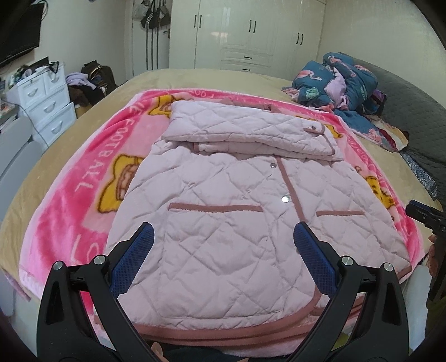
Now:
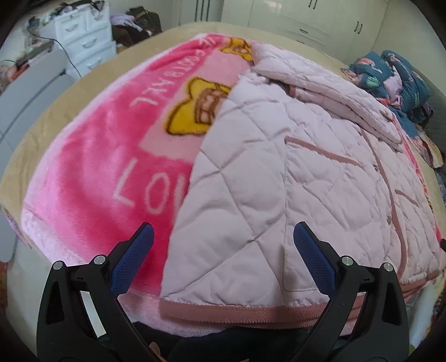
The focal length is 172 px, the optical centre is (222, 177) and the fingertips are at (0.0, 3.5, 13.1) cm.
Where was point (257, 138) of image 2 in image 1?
[145, 212]
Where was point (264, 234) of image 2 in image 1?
[144, 280]
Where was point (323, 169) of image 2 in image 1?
[197, 225]
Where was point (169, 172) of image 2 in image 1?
[99, 242]
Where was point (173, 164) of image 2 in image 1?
[100, 236]
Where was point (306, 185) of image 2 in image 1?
[180, 242]
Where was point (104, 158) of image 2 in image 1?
[63, 234]
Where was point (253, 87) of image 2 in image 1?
[156, 158]
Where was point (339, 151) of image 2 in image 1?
[229, 199]
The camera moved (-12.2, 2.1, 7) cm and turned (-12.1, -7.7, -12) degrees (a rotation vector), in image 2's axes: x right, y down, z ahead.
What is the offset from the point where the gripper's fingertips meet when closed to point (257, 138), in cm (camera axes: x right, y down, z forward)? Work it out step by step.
In image 1: (145, 212)
Lens distortion: too large to triangulate
Depth by eye ~ 17.7 cm
Right of the camera = (x - centre x) * depth / focal length = (257 - 222) * 17.7 / 172 = 3.6 cm
Down from the camera = (y - centre y) * depth / focal length = (138 - 177) * 17.7 / 172 = -4.0 cm
Offset = (right, down, depth) - fingertips = (3.6, -4.0, 17.7) - (0.0, 3.5, 13.1) = (3.6, -7.5, 4.6) cm
Would the fingertips close on that exact spot? no
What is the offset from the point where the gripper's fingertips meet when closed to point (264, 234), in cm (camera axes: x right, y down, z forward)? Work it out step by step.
In image 1: (144, 280)
Lens distortion: too large to triangulate
Depth by eye ~ 12.4 cm
Right of the camera ~ 3.2 cm
Down from the camera ~ 4.4 cm
Offset = (right, down, depth) - fingertips = (3.2, 4.4, 12.4) - (0.0, 3.5, 13.1) = (3.2, 0.9, -0.7) cm
Would the fingertips close on that exact spot? maybe
